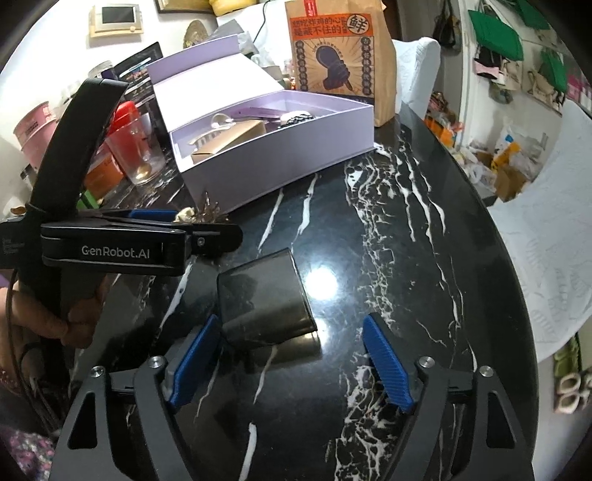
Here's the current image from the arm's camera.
### Between the dark smoky square case at pixel (265, 302) and the open lilac box at pixel (296, 163), what's the distance, in centimetres? Reply in plain English.
Straight line: 15.0 cm.

### Tell me by how much point (165, 76) is farther from the camera than the dark smoky square case at pixel (265, 302). (Unit: centimetres) Reply in plain English.
Something like 21.9 cm.

### In this picture, how far from the camera is the open lilac box at pixel (296, 163), in centimetres? Reply in plain English.
Roughly 21.3 cm from the viewpoint.

